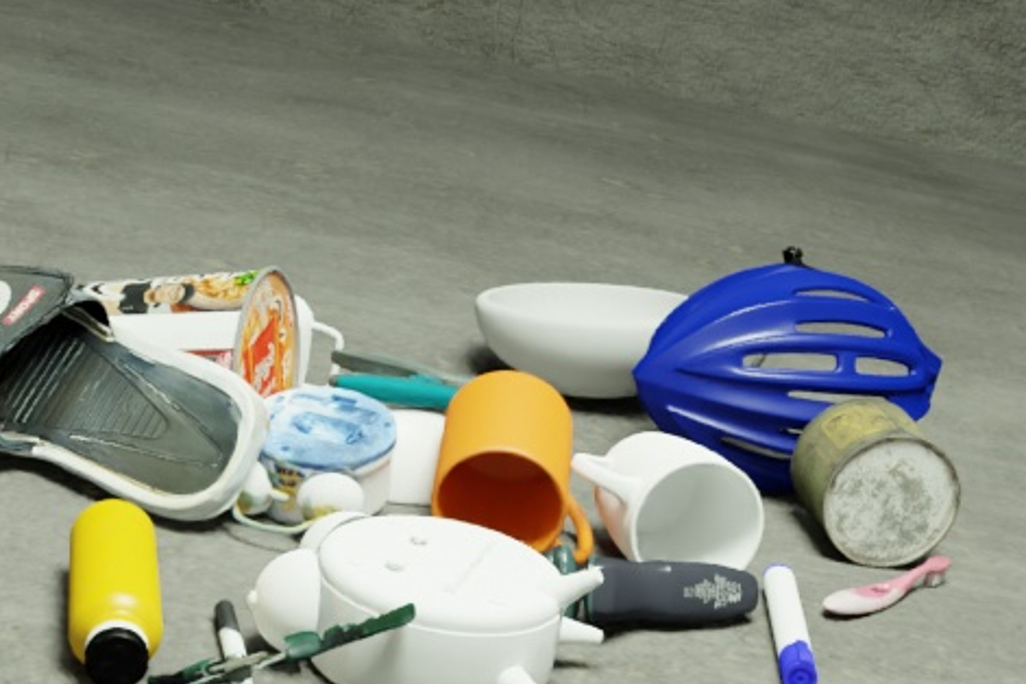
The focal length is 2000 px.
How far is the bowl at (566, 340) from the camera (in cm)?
148.1
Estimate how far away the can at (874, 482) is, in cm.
127.6
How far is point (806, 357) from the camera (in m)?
1.324
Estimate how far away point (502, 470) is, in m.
1.129
